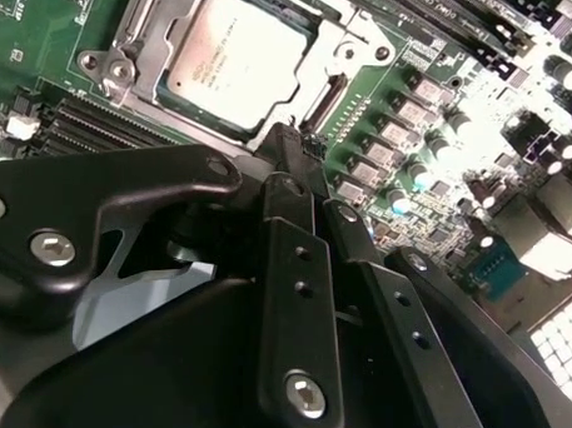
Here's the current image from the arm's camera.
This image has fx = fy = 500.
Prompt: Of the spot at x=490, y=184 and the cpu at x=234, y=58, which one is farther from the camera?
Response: the spot at x=490, y=184

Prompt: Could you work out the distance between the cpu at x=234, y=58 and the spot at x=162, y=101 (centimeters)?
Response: 4 cm

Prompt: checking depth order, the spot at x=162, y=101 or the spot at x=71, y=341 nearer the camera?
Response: the spot at x=71, y=341

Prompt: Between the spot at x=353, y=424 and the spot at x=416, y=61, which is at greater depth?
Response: the spot at x=416, y=61

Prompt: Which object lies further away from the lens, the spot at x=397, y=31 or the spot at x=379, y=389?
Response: the spot at x=397, y=31

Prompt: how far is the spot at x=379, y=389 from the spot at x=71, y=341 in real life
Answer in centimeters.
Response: 5 cm

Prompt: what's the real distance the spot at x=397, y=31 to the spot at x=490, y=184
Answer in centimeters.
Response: 8 cm

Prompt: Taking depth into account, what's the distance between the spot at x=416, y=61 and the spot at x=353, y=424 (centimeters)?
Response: 15 cm

